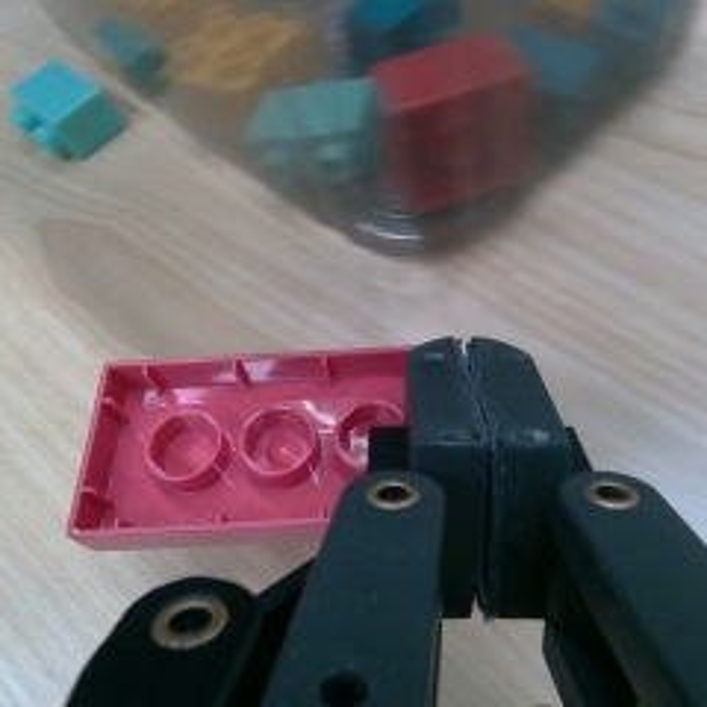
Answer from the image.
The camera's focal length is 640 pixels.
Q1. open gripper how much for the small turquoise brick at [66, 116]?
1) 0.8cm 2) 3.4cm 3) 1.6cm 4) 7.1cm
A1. 2

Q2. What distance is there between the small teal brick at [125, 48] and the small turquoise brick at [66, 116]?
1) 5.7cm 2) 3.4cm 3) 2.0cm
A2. 1

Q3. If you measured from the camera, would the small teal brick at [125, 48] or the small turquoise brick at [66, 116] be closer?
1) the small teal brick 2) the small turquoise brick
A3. 2

